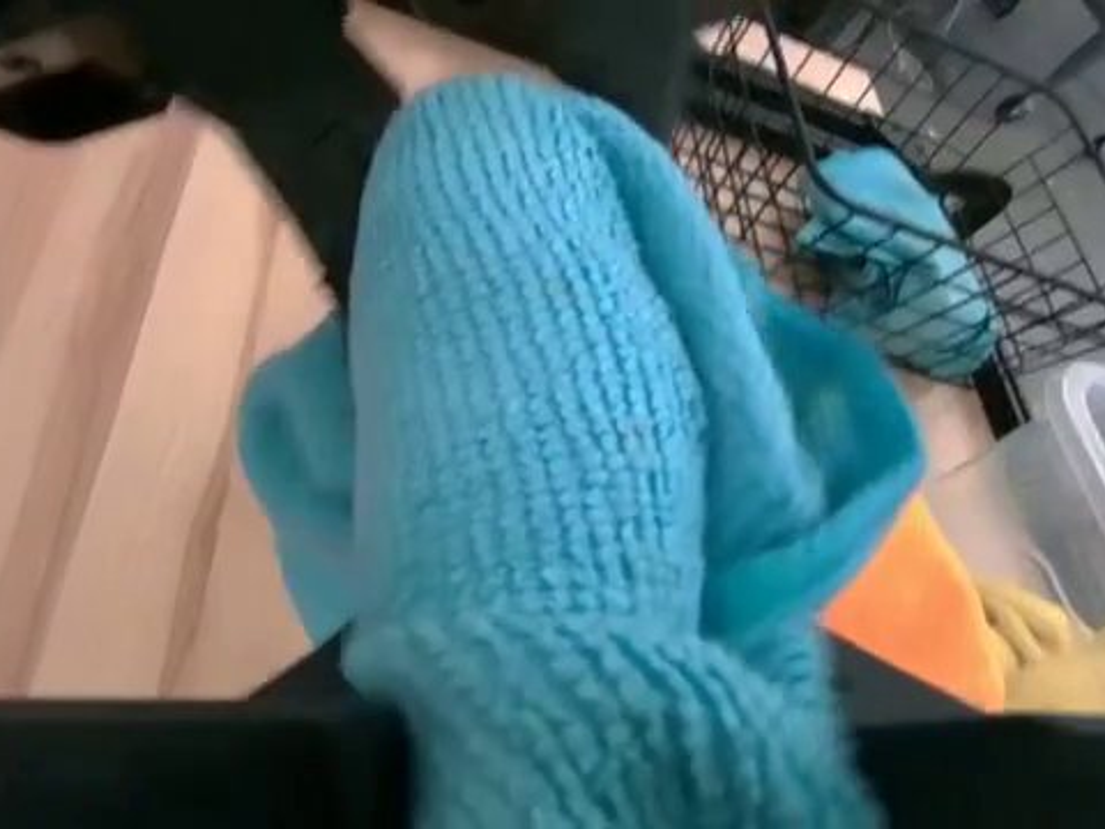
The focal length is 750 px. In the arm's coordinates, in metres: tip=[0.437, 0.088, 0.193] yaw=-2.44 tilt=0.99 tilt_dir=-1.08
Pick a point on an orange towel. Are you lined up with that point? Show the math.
Orange towel: pixel (905, 611)
Where the gripper would land, going straight down: (565, 543)
Error right in the picture ≈ 0.152 m
Error up in the picture ≈ 0.035 m (as if seen from straight overhead; perspective puts the point's pixel below the landing spot)
Picture right, in the arm's axes = (cos(yaw), sin(yaw)) = (cos(-2.44), sin(-2.44)) = (-0.764, -0.645)
Picture up, in the arm's axes = (-sin(yaw), cos(yaw)) = (0.645, -0.764)
Move = error right * picture right + error up * picture up = 0.152 * (-0.764, -0.645) + 0.035 * (0.645, -0.764) = (-0.094, -0.125) m
New position = tip + move = (0.437, 0.088) + (-0.094, -0.125) = (0.343, -0.037) m
Distance to move = sqrt((-0.094)^2 + (-0.125)^2) = 0.156 m
Lined up (within 0.02 m)? 0.156 >= 0.02, so no
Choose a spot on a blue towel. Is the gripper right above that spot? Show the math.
Blue towel: pixel (604, 480)
Where the gripper would land, going straight down: (565, 543)
Error right in the picture ≈ -0.015 m (as if seen from straight overhead; perspective puts the point's pixel right of the landing spot)
Error up in the picture ≈ -0.015 m (as if seen from straight overhead; perspective puts the point's pixel above the landing spot)
Picture right, in the arm's axes = (cos(yaw), sin(yaw)) = (cos(-2.44), sin(-2.44)) = (-0.764, -0.645)
Picture up, in the arm's axes = (-sin(yaw), cos(yaw)) = (0.645, -0.764)
Move = error right * picture right + error up * picture up = -0.015 * (-0.764, -0.645) + (-0.015) * (0.645, -0.764) = (0.002, 0.021) m
New position = tip + move = (0.437, 0.088) + (0.002, 0.021) = (0.439, 0.109) m
Distance to move = sqrt(0.002^2 + 0.021^2) = 0.021 m
Lined up (within 0.02 m)? 0.021 >= 0.02, so no
